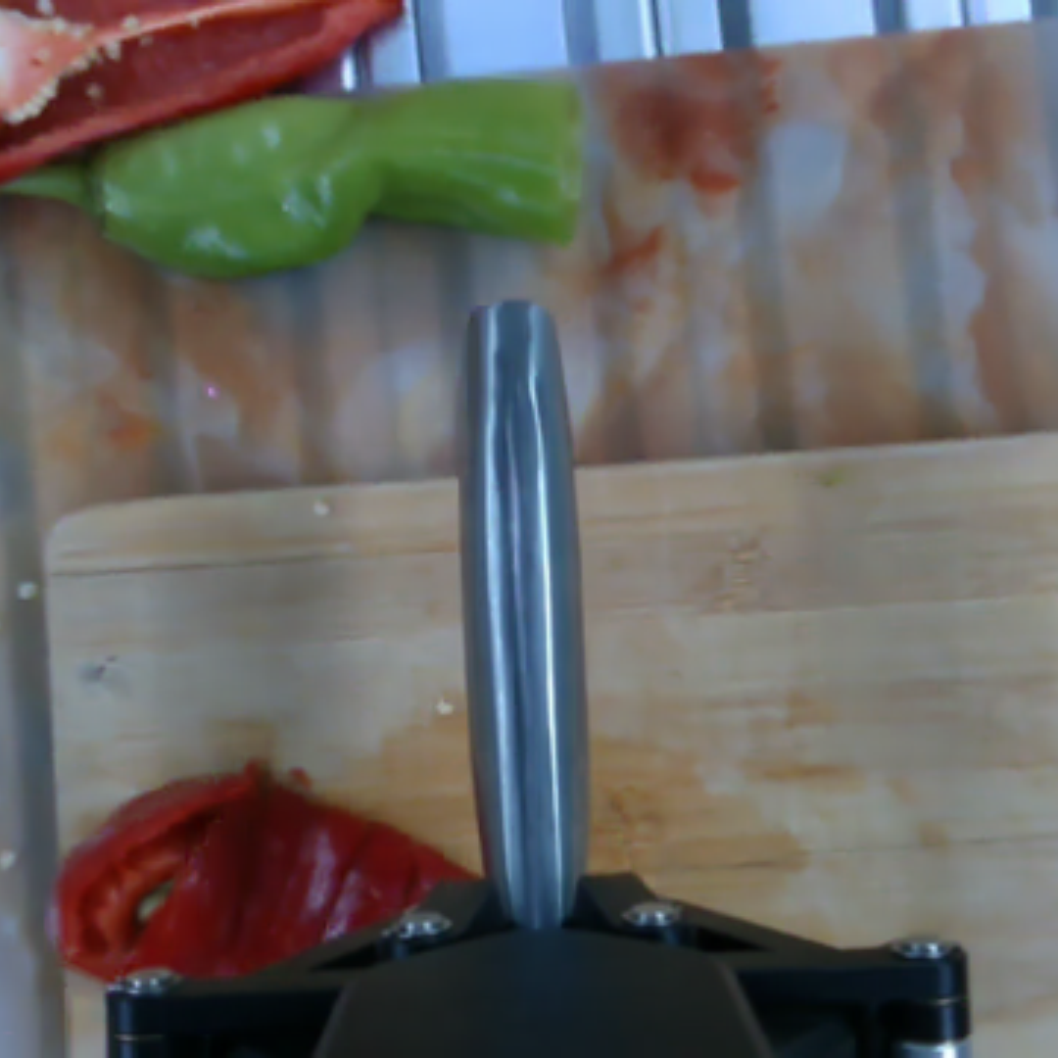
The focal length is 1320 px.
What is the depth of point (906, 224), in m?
0.343
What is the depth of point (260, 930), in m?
0.312
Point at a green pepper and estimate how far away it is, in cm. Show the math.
Location: (239, 192)
Edges: (79, 207), (579, 153)
Size in pixels = √((579 - 79)² + (207 - 153)²) = 503 px
True size ≈ 12.5 cm
Depth = focal length × true size / size in pixels = 1320 × 12.5 / 503 = 32.8 cm
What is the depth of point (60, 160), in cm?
32.4
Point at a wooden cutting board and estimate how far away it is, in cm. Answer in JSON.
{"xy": [1024, 686], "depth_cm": 31.9}
